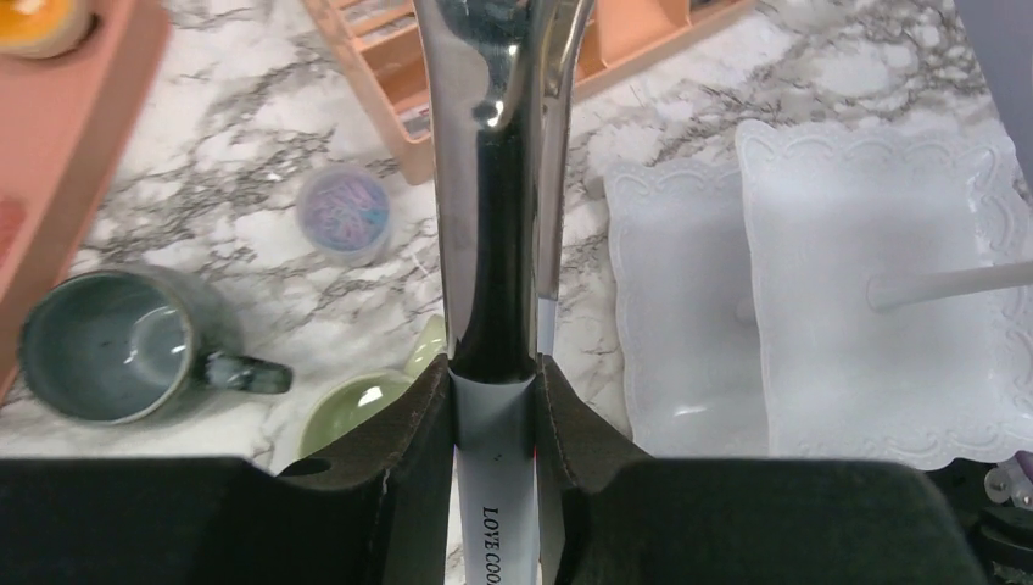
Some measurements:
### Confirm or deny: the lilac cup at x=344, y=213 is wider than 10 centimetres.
no

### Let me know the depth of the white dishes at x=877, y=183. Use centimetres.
31.4 centimetres

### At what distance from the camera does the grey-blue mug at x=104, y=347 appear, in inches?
12.7 inches

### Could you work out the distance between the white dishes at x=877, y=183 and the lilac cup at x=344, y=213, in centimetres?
32.5 centimetres

